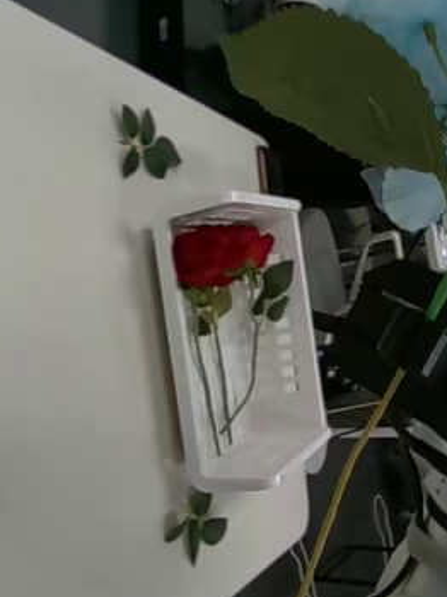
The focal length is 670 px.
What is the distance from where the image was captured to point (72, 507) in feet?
2.195

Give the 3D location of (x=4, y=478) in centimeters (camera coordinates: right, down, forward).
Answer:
(-19.8, 16.3, 59.3)

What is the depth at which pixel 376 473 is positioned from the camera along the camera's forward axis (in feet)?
13.631

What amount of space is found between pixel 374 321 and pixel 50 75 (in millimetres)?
544

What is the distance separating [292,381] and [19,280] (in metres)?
0.522

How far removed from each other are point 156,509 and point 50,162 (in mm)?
425

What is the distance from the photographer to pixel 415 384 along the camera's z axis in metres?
0.303

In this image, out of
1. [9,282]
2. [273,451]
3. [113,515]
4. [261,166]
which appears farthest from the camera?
[261,166]

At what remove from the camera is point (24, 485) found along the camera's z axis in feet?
2.013

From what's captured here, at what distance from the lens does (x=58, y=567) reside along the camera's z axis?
2.104 feet

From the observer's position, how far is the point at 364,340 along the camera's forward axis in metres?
0.312

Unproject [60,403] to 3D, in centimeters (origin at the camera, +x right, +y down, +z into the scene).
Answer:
(-16.6, 10.7, 67.1)

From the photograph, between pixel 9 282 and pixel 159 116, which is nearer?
pixel 9 282

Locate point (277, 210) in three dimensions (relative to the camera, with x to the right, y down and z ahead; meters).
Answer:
(0.076, -0.127, 0.972)

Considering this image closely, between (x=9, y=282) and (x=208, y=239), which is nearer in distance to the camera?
(x=9, y=282)

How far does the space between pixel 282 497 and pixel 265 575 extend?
181.2 centimetres

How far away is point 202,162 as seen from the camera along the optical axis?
1.022m

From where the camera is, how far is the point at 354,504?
3759 mm

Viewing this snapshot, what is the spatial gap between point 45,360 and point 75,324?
0.205ft

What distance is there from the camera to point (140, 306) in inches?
32.45

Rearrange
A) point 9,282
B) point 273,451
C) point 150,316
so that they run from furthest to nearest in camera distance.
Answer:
point 273,451, point 150,316, point 9,282

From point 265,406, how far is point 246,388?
4.7 centimetres

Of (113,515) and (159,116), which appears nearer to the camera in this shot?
(113,515)
